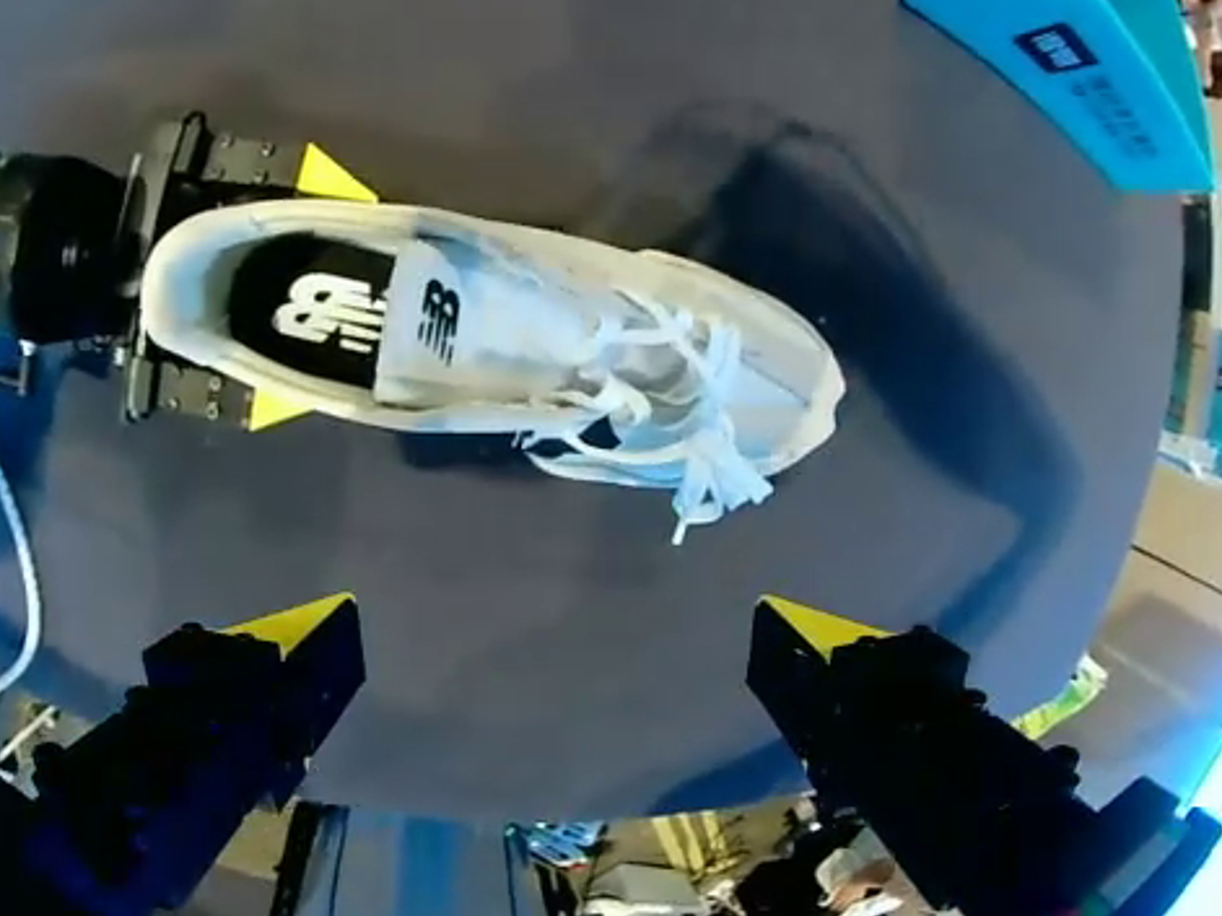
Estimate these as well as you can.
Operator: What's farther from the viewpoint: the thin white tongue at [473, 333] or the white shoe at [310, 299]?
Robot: Of the thin white tongue at [473, 333] and the white shoe at [310, 299], the one sitting further away is the white shoe.
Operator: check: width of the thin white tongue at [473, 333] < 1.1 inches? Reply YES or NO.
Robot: NO
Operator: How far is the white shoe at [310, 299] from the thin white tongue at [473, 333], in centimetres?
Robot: The actual distance between the white shoe at [310, 299] and the thin white tongue at [473, 333] is close to 9.1 centimetres.
